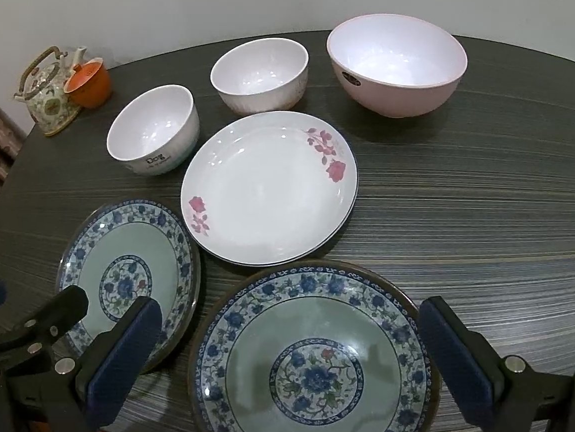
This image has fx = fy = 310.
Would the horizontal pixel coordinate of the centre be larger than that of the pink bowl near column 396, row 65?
no

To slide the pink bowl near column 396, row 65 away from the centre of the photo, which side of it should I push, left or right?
left

